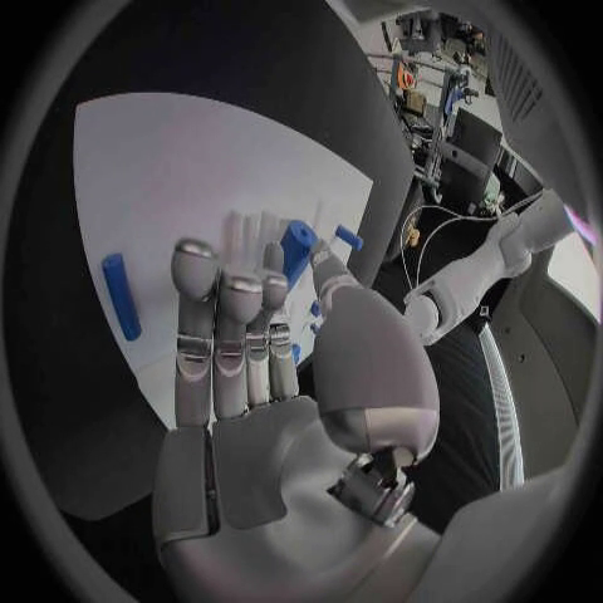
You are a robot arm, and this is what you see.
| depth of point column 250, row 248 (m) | 0.153 |
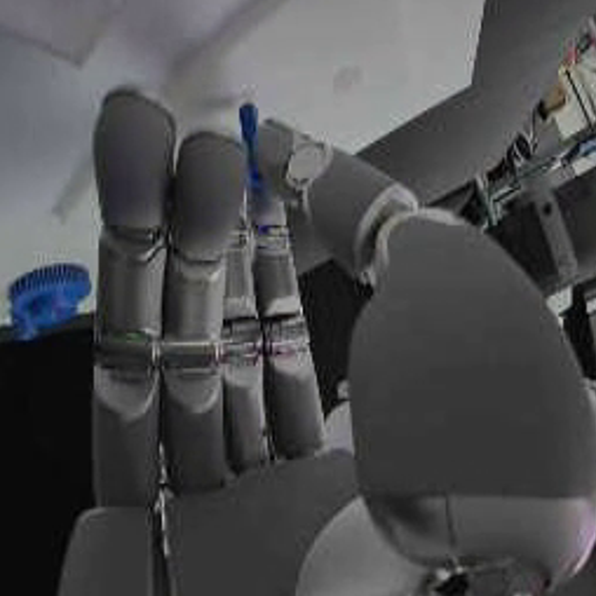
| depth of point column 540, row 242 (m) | 0.953 |
